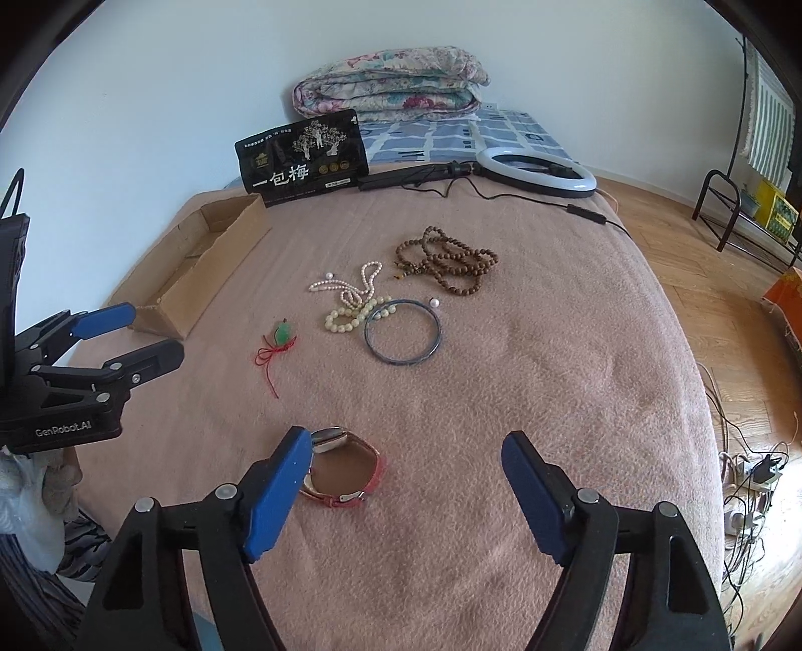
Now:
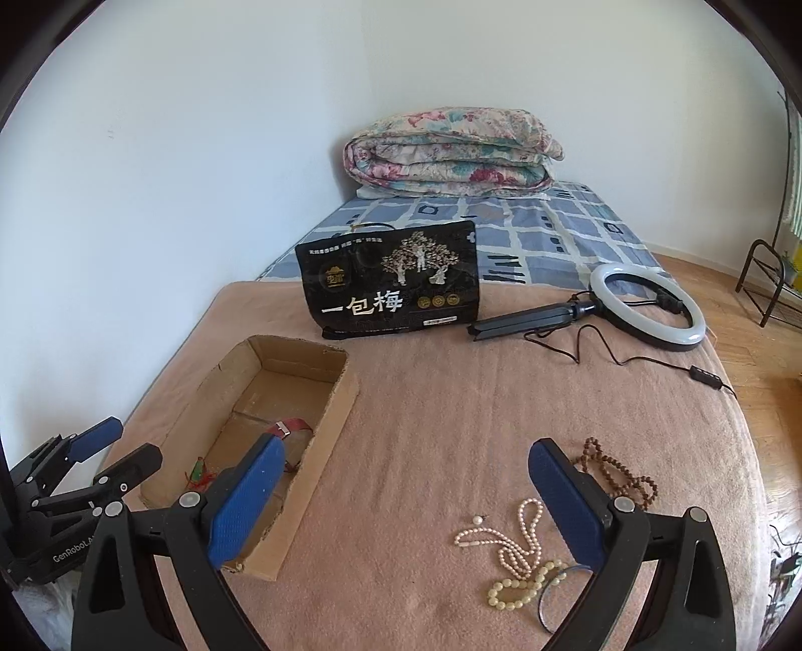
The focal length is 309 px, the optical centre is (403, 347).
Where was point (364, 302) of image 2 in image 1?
[281, 175]
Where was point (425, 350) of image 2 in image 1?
[323, 201]
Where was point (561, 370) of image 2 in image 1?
[427, 200]
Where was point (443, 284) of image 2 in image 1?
[336, 154]
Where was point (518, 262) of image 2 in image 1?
[422, 153]
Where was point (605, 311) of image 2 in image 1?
[482, 170]
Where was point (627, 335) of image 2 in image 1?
[502, 184]
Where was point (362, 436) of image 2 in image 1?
[265, 248]
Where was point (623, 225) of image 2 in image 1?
[547, 136]
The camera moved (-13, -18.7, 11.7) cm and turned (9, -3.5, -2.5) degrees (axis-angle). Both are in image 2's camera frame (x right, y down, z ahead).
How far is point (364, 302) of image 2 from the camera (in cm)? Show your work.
Same point in image 1: (281, 175)
Lens distortion: too large to triangulate
Depth by eye ≈ 41.3 cm
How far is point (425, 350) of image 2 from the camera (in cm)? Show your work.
Same point in image 1: (323, 201)
Lens distortion: too large to triangulate
Depth by eye ≈ 41.4 cm
